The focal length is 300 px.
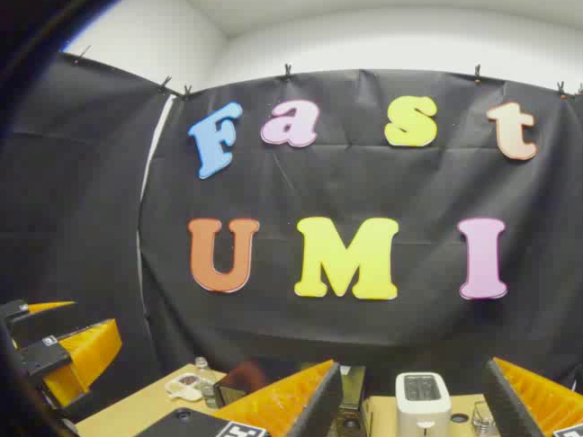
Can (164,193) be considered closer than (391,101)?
No

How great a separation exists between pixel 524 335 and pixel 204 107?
1724mm

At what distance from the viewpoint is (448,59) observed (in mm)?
970

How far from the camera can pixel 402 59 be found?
1.041 m

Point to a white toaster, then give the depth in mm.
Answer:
[423,408], 412 mm

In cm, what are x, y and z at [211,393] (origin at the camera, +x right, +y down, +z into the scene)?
(-25.9, 47.3, 60.1)

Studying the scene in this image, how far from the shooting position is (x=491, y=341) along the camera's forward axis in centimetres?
68.6

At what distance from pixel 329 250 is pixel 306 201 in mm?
214

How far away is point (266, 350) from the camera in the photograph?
0.971 m

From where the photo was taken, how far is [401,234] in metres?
0.897

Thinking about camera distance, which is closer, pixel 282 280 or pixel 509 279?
pixel 509 279

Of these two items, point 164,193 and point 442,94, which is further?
point 164,193

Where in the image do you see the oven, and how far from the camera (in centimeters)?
(350, 419), 41.6 centimeters

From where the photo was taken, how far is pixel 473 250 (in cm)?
77.1

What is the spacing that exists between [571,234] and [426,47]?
3.708 ft

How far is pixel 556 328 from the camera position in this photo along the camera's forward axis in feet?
1.917

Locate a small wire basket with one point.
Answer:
(485,422)

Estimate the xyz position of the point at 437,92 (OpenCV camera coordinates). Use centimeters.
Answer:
(51.5, -59.8, 94.5)

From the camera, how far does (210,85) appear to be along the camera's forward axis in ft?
4.541

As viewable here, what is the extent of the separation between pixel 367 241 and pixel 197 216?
2.320ft
